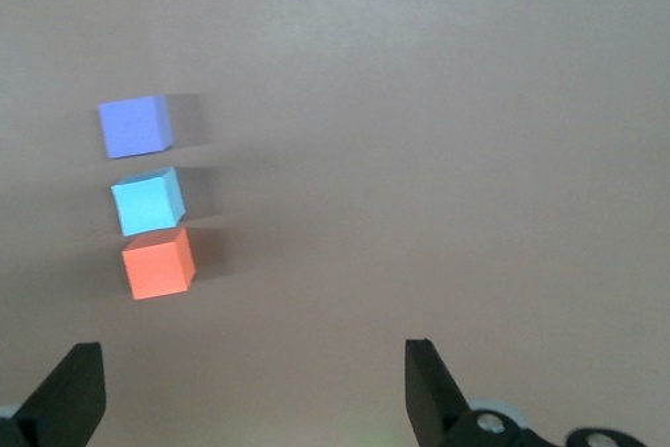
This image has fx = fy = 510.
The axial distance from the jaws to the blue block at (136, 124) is 0.400 m.
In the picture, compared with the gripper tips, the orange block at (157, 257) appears higher.
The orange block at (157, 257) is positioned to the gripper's left.
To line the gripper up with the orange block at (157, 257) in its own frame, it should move 0.134 m left and 0.095 m down.
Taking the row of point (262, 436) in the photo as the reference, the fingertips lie above it.
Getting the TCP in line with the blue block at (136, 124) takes 0.150 m left and 0.056 m up.
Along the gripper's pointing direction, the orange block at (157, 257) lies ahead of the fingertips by 0.411 m.
